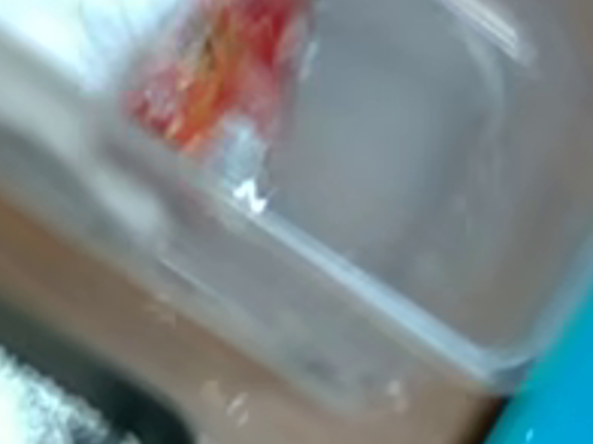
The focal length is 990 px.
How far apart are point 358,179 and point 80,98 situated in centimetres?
15.8

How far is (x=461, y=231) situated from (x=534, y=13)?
0.10m

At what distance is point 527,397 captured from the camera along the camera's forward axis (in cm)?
39.2

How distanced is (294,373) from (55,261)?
97mm

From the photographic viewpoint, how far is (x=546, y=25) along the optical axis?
1.439 ft

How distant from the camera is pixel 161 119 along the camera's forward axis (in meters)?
0.33

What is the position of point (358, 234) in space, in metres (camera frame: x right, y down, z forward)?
(0.022, 0.005, 0.390)

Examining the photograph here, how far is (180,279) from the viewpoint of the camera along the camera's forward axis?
35.9 cm

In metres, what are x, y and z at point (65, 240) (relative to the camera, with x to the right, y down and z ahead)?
(-0.084, 0.006, 0.351)

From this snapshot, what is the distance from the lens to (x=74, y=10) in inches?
13.60

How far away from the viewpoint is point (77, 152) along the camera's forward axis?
33.8 cm

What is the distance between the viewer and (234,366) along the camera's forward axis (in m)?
0.36

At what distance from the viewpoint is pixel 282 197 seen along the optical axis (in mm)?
382

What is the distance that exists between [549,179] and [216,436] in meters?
0.16

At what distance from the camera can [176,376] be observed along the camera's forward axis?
352 millimetres

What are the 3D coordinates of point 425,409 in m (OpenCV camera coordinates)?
(0.047, 0.071, 0.384)

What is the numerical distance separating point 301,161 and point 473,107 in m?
0.08
